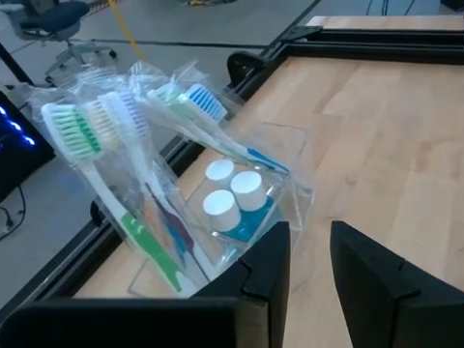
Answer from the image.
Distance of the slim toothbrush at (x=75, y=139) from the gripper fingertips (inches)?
roughly 4.6 in

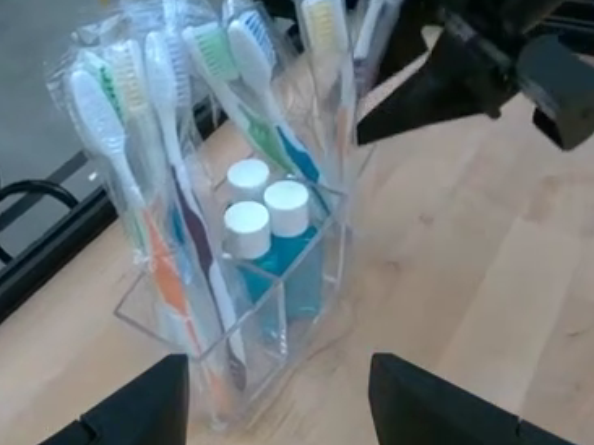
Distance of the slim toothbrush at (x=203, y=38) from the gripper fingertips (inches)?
roughly 6.2 in

